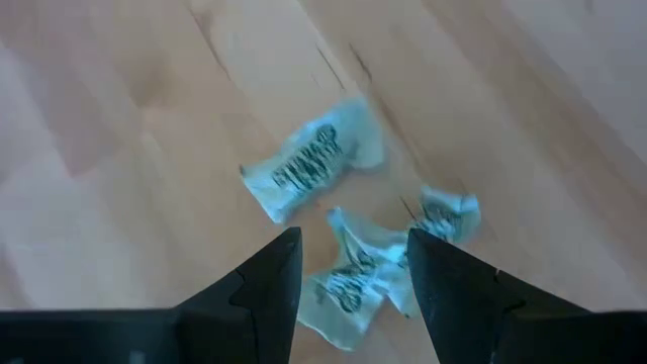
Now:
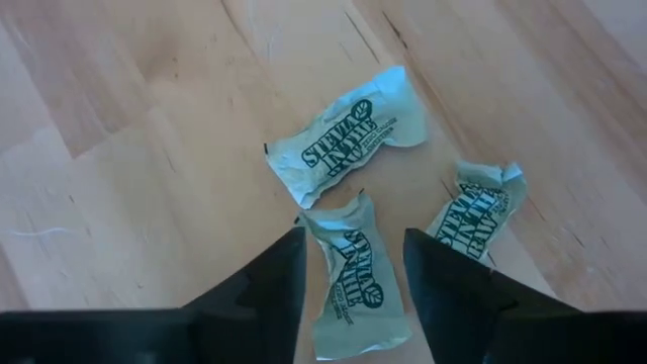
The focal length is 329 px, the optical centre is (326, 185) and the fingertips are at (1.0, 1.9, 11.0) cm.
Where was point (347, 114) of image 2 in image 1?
[313, 140]
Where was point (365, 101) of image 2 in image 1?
[329, 128]
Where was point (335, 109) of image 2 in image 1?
[301, 136]
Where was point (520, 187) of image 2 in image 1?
[474, 216]
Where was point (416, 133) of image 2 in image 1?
[375, 156]
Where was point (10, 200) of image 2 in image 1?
[15, 216]
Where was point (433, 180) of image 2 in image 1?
[393, 198]
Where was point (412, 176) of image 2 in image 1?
[374, 195]
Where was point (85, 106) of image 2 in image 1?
[84, 132]
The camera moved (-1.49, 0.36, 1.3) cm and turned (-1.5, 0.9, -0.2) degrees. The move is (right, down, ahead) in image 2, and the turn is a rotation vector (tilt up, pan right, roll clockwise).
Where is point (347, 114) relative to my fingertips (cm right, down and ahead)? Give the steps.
Match in image 1: (313, 140)
Lens distortion: small
Without the rotation = (313, 140) rotated by (1.5, -0.9, 0.2) degrees = (308, 131)
Shift in x = 308 − 347 = -39 px
Pixels from centre = 308 − 326 = -18 px
Depth = (focal length × move right − pixels from centre × move ahead) ÷ shift = (329 × (-1.49) − (-18) × 1.3) ÷ (-39) = (-490.21 − (-23.4)) ÷ (-39) = -466.81 ÷ (-39) = 12.0 cm
Right of the camera = (x − centre x) × depth ÷ focal length = (347 − 326) × 12.0 ÷ 329 = 0.8 cm
Down from the camera = (y − centre y) × depth ÷ focal length = (114 − 185) × 12.0 ÷ 329 = -2.6 cm
From the fingertips = (right, down, depth) − fingertips = (0.8, -2.6, 12.0) − (1.0, 1.9, 11.0) = (-0.2, -4.5, 1.0) cm
If I closed now, would that point be between the fingertips? no
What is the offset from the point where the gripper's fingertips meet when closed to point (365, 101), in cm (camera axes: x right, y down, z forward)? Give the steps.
Match in image 1: (329, 128)
Lens distortion: small
Without the rotation = (329, 128) rotated by (1.5, -0.9, 0.2) degrees = (324, 119)
Shift in x = 324 − 365 = -41 px
Pixels from centre = 324 − 326 = -2 px
Depth = (focal length × move right − pixels from centre × move ahead) ÷ shift = (329 × (-1.49) − (-2) × 1.3) ÷ (-41) = (-490.21 − (-2.6)) ÷ (-41) = -487.61 ÷ (-41) = 11.9 cm
Right of the camera = (x − centre x) × depth ÷ focal length = (365 − 326) × 11.9 ÷ 329 = 1.4 cm
Down from the camera = (y − centre y) × depth ÷ focal length = (101 − 185) × 11.9 ÷ 329 = -3.0 cm
From the fingertips = (right, down, depth) − fingertips = (1.4, -3.0, 11.9) − (1.0, 1.9, 11.0) = (0.4, -4.9, 0.9) cm
If I closed now, would that point be between the fingertips? no
